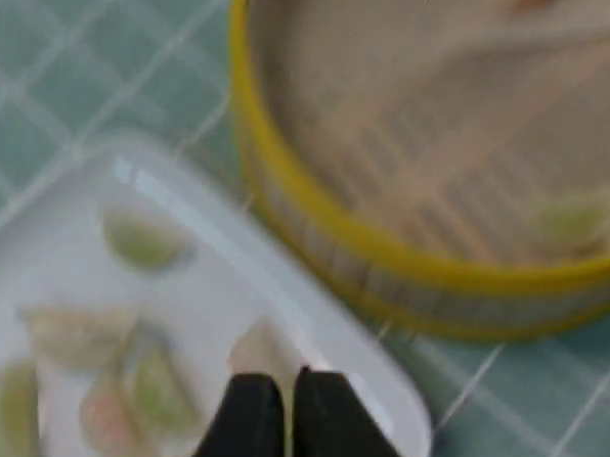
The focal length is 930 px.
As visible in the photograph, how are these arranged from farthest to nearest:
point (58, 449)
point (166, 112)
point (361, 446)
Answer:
point (166, 112) → point (58, 449) → point (361, 446)

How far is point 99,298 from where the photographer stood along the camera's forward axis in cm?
44.6

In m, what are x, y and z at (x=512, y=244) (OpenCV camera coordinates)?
(0.096, 0.007, 0.436)

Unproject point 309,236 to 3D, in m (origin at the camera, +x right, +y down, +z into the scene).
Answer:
(0.002, 0.004, 0.431)

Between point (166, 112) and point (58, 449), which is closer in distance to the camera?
point (58, 449)

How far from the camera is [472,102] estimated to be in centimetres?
46.6

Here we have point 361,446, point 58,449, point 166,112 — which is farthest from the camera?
point 166,112

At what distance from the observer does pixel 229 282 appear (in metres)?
0.451

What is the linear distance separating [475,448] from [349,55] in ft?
0.658

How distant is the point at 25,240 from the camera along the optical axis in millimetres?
456

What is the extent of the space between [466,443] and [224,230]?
0.494ft

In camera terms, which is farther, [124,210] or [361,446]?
[124,210]

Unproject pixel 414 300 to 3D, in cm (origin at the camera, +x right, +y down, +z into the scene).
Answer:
(5.0, 3.3, 43.0)

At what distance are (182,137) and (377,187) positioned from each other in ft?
0.360

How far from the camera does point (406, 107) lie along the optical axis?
0.465m

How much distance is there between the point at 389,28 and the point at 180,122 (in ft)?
0.393

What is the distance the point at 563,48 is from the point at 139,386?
0.881 ft

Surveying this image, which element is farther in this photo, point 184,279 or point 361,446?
point 184,279

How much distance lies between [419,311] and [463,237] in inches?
1.58

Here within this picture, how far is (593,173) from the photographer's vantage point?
0.454 m

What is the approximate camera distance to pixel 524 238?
0.438 m

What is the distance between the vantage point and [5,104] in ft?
1.614

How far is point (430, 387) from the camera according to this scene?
443 millimetres
